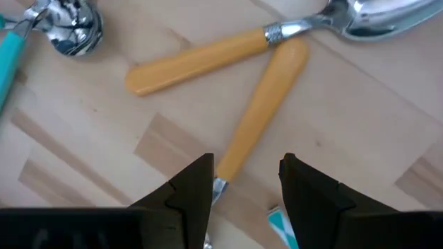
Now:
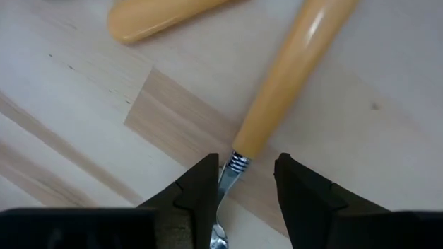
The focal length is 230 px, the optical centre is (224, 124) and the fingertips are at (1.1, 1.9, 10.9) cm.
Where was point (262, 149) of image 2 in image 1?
[239, 173]
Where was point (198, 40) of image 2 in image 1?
[192, 94]
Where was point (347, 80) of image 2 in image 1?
[299, 124]
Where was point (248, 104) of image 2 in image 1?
[228, 140]
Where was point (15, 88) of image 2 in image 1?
[51, 123]
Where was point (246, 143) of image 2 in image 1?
[227, 167]
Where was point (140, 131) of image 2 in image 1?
[145, 159]
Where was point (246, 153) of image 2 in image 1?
[226, 177]
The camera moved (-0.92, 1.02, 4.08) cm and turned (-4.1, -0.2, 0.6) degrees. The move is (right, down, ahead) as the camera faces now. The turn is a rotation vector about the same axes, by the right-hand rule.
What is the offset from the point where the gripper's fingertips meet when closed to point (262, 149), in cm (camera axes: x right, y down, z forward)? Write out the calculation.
Match in image 1: (239, 173)
Lens distortion: small
Corrected for the turn = (239, 173) rotated by (4.1, 0.2, -0.6) degrees = (240, 156)
Disparity in x = 240 − 262 = -22 px
Pixels from centre = 240 − 224 = 16 px
Depth = (focal length × move right − pixels from centre × move ahead) ÷ disparity = (230 × (-0.92) − 16 × 4.08) ÷ (-22) = (-211.6 − 65.28) ÷ (-22) = -276.88 ÷ (-22) = 12.6 cm
Right of the camera = (x − centre x) × depth ÷ focal length = (262 − 224) × 12.6 ÷ 230 = 2.1 cm
Down from the camera = (y − centre y) × depth ÷ focal length = (149 − 124) × 12.6 ÷ 230 = 1.4 cm
From the fingertips = (right, down, depth) − fingertips = (2.1, 1.4, 12.6) − (1.1, 1.9, 10.9) = (1.0, -0.5, 1.7) cm
If I closed now, would that point be between the fingertips? no
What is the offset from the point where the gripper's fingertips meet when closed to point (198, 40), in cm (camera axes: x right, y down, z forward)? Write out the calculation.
Match in image 1: (192, 94)
Lens distortion: small
Corrected for the turn = (192, 94) rotated by (4.1, 0.2, -0.6) degrees = (192, 77)
Disparity in y = 77 − 40 = 37 px
Pixels from centre = 77 − 124 = -47 px
Depth = (focal length × move down − pixels from centre × move ahead) ÷ disparity = (230 × 1.02 − (-47) × 4.08) ÷ 37 = (234.6 − (-191.76)) ÷ 37 = 426.36 ÷ 37 = 11.5 cm
Right of the camera = (x − centre x) × depth ÷ focal length = (198 − 224) × 11.5 ÷ 230 = -1.3 cm
Down from the camera = (y − centre y) × depth ÷ focal length = (40 − 124) × 11.5 ÷ 230 = -4.2 cm
From the fingertips = (right, down, depth) − fingertips = (-1.3, -4.2, 11.5) − (1.1, 1.9, 10.9) = (-2.4, -6.1, 0.6) cm
If I closed now, would that point be between the fingertips? no
